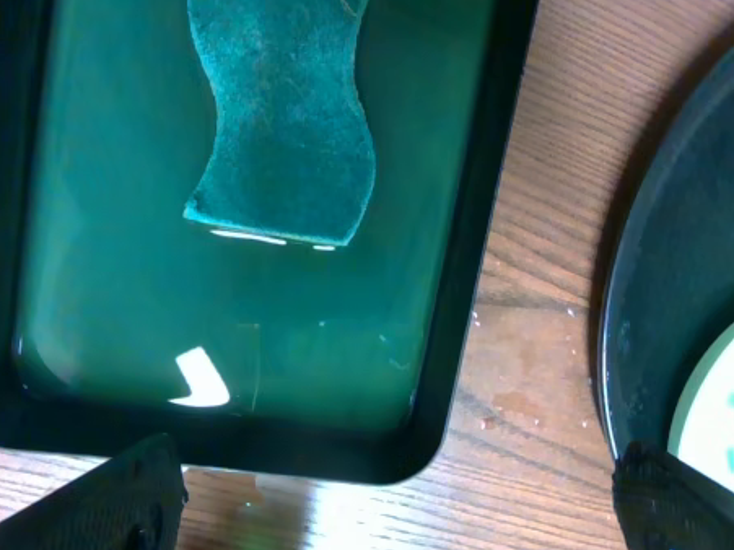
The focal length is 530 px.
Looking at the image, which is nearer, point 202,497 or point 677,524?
point 677,524

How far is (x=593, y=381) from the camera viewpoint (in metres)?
0.27

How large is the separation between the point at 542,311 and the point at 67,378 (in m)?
0.22

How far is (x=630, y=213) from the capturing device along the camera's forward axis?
245mm

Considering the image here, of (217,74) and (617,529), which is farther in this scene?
(617,529)

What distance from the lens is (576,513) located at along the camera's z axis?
0.28m

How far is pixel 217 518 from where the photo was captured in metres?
0.25

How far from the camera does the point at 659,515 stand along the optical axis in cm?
7.8

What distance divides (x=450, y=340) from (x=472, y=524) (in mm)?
111

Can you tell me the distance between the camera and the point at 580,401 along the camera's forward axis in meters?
0.27

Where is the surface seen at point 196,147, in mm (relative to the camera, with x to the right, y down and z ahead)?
(-70, -53, 223)

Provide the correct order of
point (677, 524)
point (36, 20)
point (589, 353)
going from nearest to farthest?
point (677, 524), point (36, 20), point (589, 353)

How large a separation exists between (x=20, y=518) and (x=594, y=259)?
0.25 metres

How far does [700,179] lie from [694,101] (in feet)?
0.13

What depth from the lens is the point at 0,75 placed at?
7.46 inches

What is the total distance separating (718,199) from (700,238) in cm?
2.2

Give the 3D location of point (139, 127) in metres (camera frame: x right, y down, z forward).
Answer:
(-0.092, -0.060, 0.219)

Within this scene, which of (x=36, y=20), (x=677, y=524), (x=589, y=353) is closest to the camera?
(x=677, y=524)

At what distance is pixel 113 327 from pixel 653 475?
215mm

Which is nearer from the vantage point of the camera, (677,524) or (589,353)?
(677,524)

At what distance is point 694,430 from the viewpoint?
0.868ft

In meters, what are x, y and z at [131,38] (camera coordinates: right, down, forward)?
(-0.093, -0.093, 0.214)

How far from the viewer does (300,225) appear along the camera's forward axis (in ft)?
0.68
